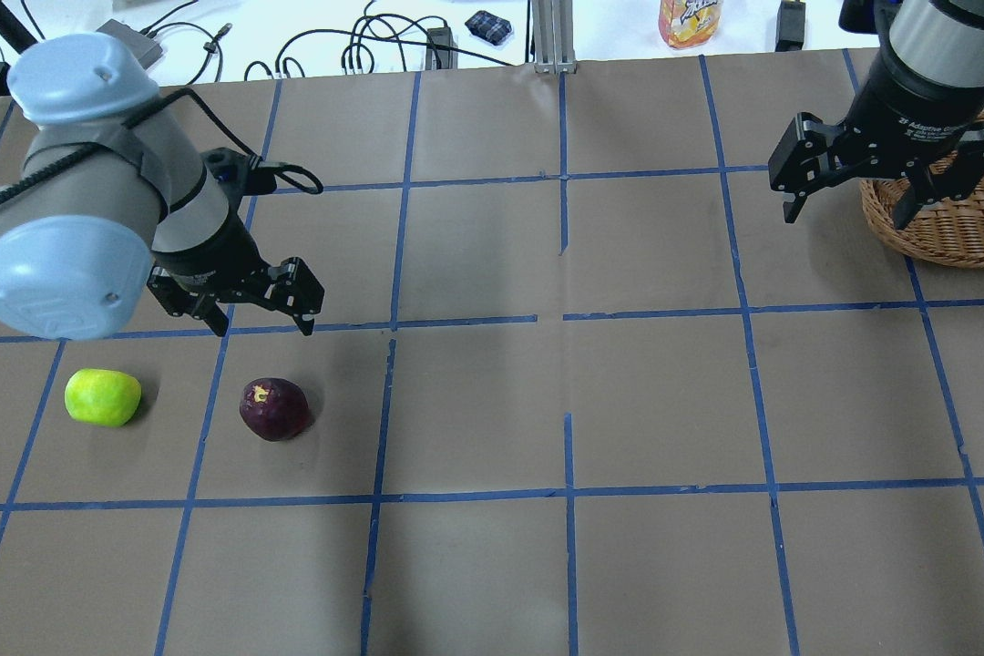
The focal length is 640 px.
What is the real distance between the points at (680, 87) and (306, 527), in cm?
85.7
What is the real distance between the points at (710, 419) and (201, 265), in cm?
59.3
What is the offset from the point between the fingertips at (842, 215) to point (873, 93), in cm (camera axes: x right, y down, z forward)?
-4.0, -5.6, -13.1
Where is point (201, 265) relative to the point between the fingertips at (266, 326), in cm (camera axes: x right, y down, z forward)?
1.2, -5.1, -14.7
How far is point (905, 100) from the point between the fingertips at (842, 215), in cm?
16.1
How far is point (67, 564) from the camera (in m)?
0.784
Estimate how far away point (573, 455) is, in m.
0.802
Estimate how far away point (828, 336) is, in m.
0.853
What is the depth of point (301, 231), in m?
0.970
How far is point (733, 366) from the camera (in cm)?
84.0
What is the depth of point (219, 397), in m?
0.865
